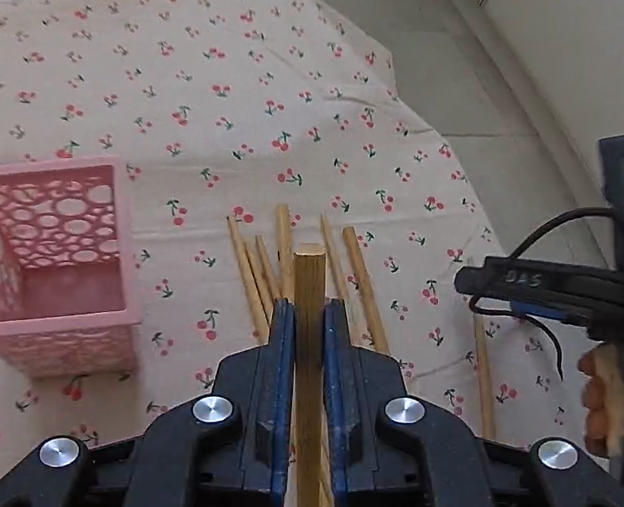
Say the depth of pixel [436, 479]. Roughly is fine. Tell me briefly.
The depth of pixel [436, 479] is 7 centimetres.

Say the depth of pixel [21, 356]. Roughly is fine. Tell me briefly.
The depth of pixel [21, 356] is 19 centimetres.

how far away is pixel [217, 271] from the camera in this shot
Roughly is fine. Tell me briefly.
Pixel [217, 271] appears at a camera distance of 28 centimetres.

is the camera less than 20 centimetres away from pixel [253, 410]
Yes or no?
yes

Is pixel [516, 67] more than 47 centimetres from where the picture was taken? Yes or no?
yes

